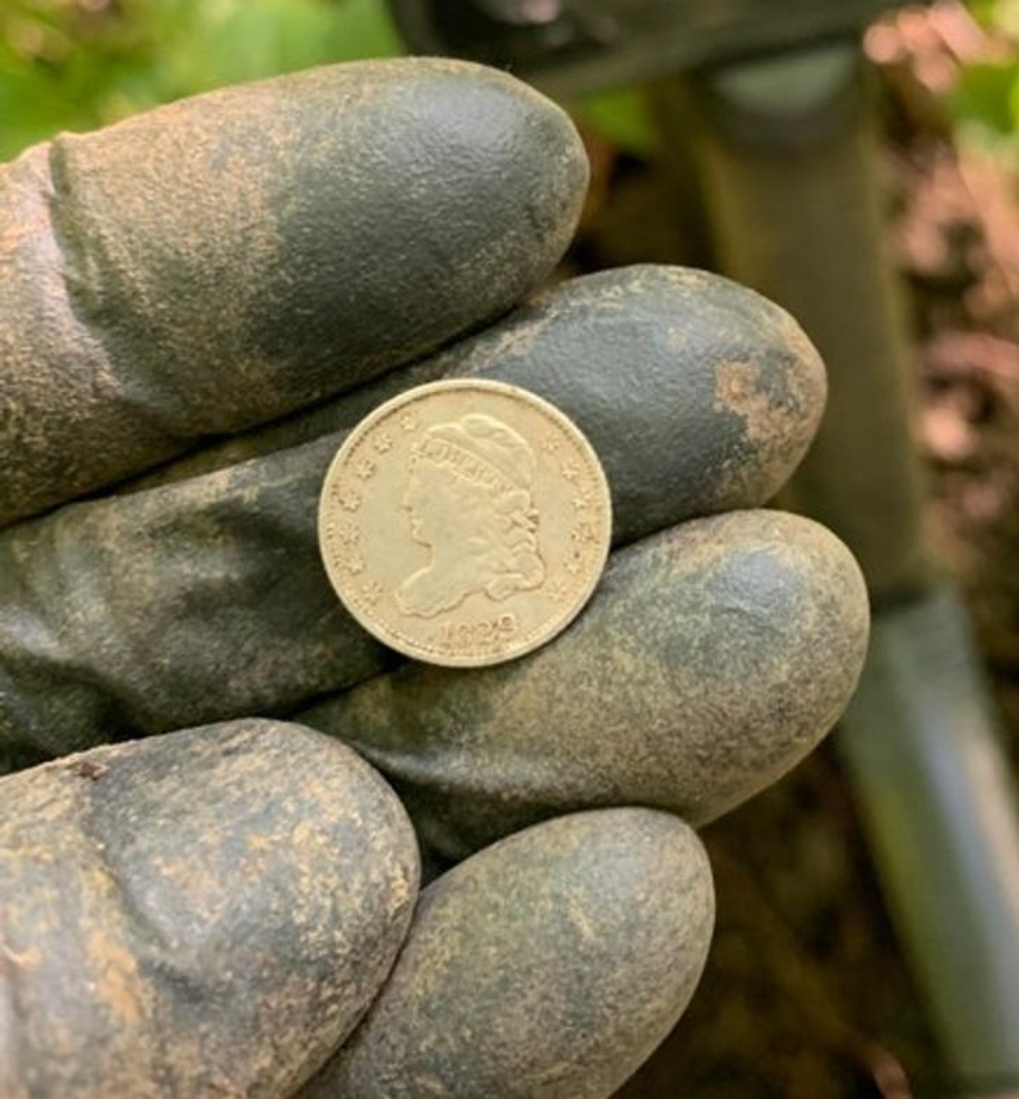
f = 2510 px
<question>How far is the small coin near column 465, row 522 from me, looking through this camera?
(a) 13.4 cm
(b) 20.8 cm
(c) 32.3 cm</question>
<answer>(a) 13.4 cm</answer>
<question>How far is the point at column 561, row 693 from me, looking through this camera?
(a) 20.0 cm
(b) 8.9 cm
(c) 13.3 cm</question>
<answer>(c) 13.3 cm</answer>
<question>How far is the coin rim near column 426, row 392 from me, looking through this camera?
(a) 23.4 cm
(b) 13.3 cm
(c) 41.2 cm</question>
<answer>(b) 13.3 cm</answer>
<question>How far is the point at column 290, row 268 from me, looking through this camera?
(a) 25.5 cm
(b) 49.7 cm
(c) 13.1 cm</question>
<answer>(c) 13.1 cm</answer>
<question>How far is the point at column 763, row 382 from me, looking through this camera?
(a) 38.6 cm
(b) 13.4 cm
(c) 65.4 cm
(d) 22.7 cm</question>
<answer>(b) 13.4 cm</answer>
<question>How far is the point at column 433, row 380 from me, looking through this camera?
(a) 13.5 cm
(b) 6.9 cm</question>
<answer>(a) 13.5 cm</answer>
